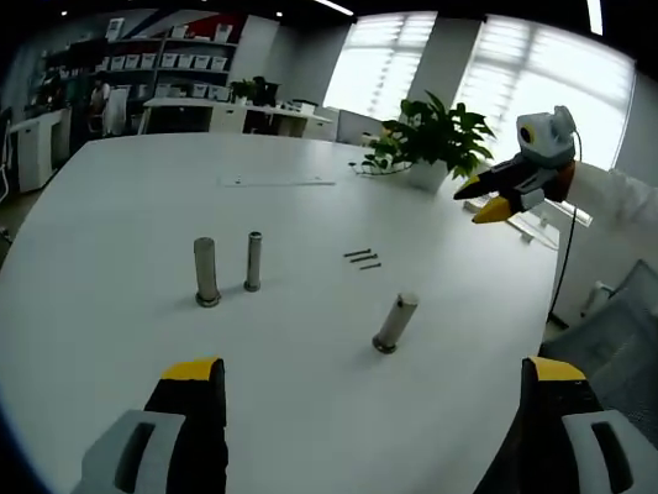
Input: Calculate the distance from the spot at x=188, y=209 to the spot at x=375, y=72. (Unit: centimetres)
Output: 375.1
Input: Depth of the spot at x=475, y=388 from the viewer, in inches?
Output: 8.0
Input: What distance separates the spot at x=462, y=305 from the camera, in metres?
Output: 0.326
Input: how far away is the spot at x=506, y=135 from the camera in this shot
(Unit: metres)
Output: 1.900
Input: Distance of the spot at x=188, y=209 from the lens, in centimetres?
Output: 37.6
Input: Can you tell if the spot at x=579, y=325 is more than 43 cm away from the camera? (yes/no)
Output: No.
